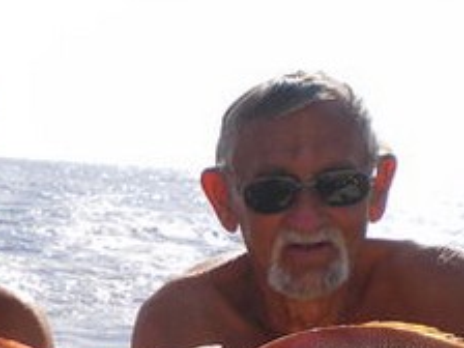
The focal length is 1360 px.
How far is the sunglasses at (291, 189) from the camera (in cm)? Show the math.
Endpoints: (241, 197), (372, 184)
True size: about 14.2 cm
Size in the image = sqrt((372 - 241)^2 + (197 - 184)^2) = 132 px
Depth = focal length * true size / size in the image = 1360 * 14.2 / 132 = 146.3 cm
